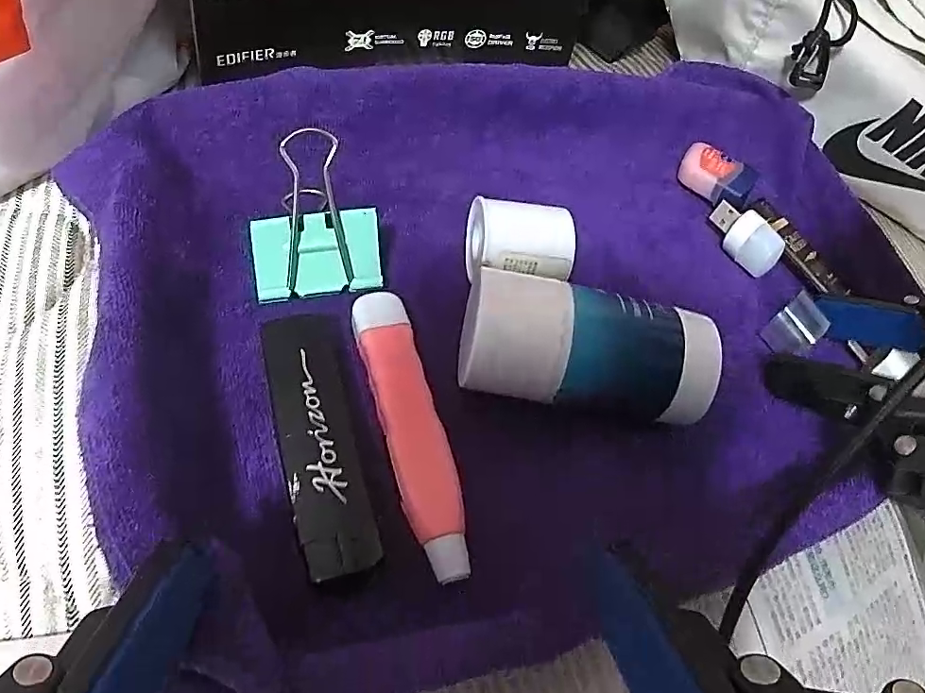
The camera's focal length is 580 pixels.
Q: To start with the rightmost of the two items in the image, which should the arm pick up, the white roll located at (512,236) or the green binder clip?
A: The white roll.
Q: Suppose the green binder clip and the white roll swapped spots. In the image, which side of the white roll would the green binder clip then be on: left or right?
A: Right.
